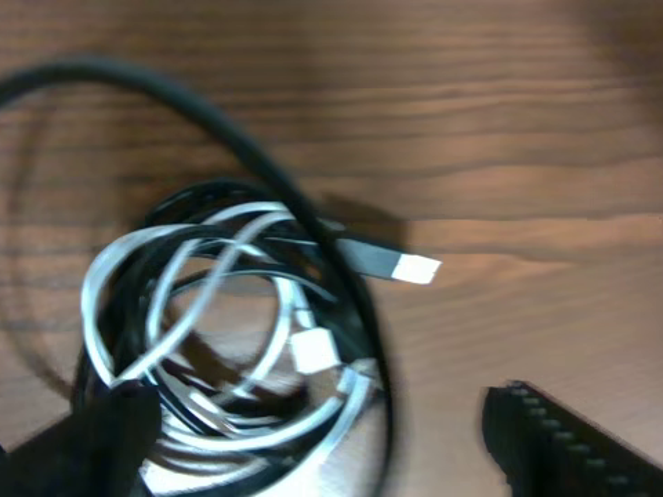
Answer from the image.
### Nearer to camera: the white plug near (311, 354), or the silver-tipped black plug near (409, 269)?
the white plug

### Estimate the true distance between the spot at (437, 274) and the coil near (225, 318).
about 9.2cm

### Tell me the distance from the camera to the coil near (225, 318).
about 17.4cm

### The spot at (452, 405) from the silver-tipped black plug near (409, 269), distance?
about 6.8cm

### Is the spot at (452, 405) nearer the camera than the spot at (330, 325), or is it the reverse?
the spot at (330, 325)

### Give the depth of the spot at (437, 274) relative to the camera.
about 19.9cm

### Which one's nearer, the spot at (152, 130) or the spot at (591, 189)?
the spot at (152, 130)

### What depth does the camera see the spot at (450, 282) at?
about 20.1cm

